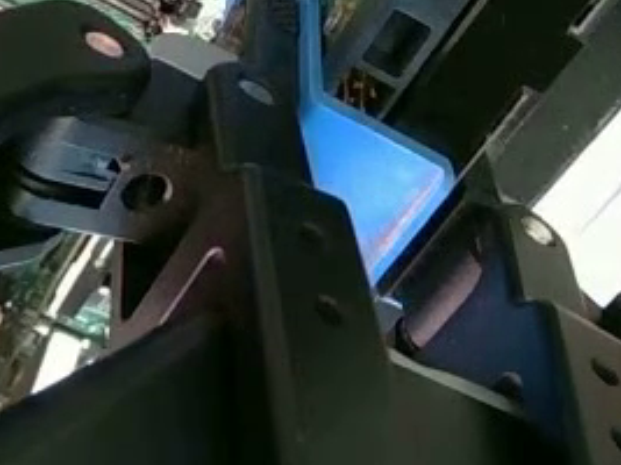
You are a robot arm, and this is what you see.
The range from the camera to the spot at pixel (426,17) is 14.1 cm.
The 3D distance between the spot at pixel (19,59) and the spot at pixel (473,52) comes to 7.3 cm.
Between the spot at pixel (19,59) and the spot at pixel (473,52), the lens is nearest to the spot at pixel (19,59).
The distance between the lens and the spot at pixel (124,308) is 11.1 cm.
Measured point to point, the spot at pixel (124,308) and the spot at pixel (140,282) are 0.4 cm apart.
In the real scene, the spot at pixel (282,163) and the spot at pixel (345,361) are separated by 3.3 cm, point to point.
